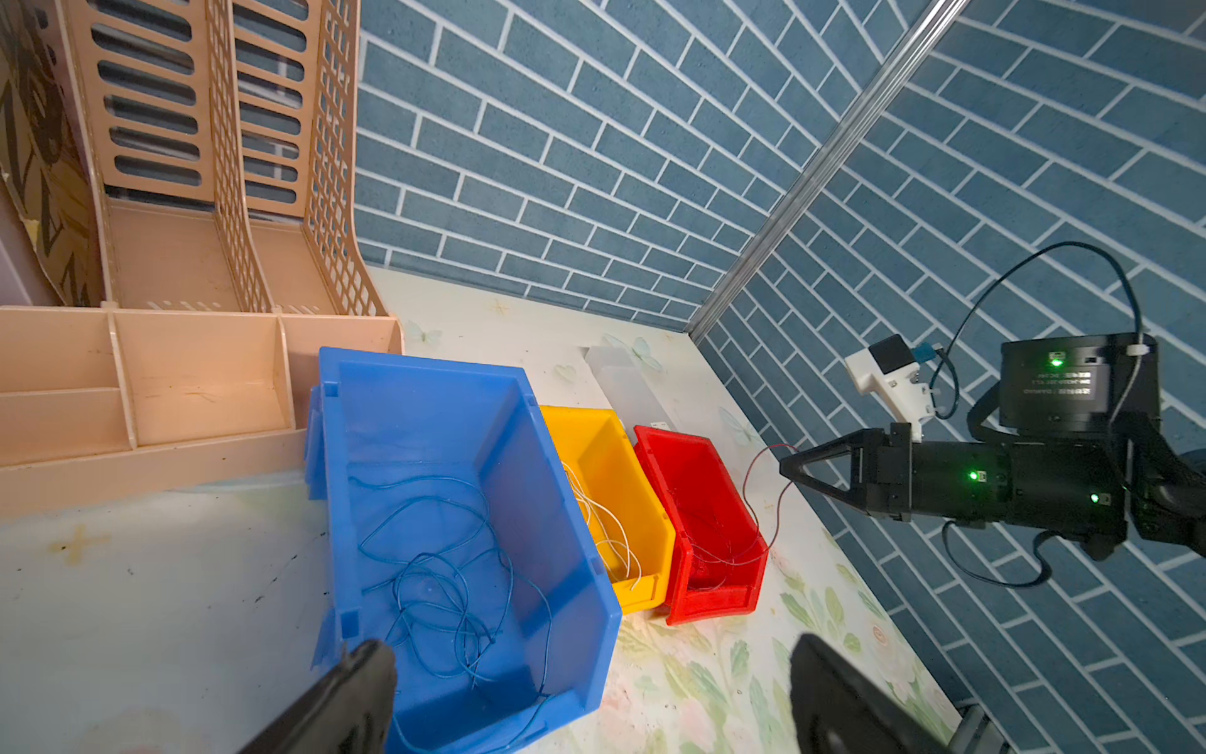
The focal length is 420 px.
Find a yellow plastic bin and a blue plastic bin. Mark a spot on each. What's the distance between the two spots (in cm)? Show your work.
Yellow plastic bin: at (592, 443), depth ≈ 46.1 cm
Blue plastic bin: at (408, 417), depth ≈ 33.6 cm
Offset across the image ≈ 15.0 cm
Depth offset = 46.1 − 33.6 = 12.5 cm
Straight-line distance = √(offset across the image² + depth offset²) = √(15.0² + 12.5²) = 19.5 cm
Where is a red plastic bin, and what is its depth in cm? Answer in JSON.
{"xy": [688, 482], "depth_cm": 51.1}
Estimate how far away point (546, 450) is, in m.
0.316
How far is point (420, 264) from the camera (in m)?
0.592
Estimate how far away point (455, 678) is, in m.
0.290
